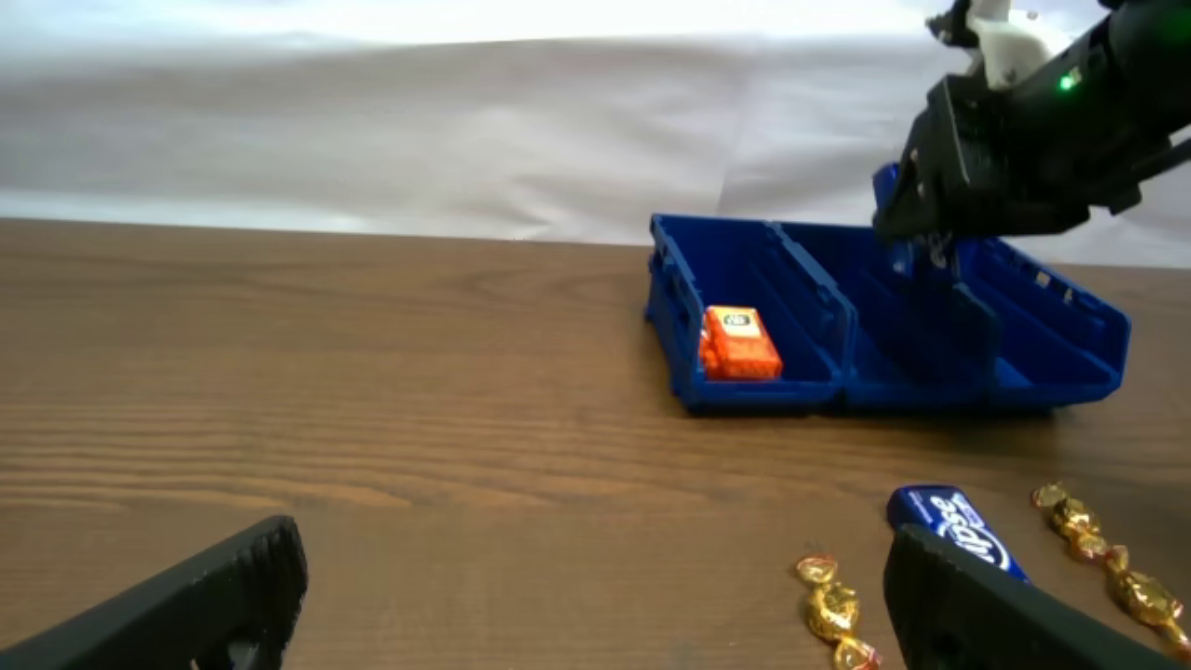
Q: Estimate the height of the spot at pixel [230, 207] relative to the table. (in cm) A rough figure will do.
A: 2 cm
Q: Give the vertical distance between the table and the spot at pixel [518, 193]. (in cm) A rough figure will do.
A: 5 cm
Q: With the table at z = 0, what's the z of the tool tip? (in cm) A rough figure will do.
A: 17 cm
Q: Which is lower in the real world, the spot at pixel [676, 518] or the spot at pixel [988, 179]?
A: the spot at pixel [676, 518]
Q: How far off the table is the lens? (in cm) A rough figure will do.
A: 25 cm
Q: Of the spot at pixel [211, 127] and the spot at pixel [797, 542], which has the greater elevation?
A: the spot at pixel [211, 127]
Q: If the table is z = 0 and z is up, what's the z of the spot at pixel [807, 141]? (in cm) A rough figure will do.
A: 12 cm
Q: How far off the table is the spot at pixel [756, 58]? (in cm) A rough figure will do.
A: 19 cm
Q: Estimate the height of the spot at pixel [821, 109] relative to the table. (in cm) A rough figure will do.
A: 15 cm
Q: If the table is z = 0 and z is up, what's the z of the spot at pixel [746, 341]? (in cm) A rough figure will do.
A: 5 cm
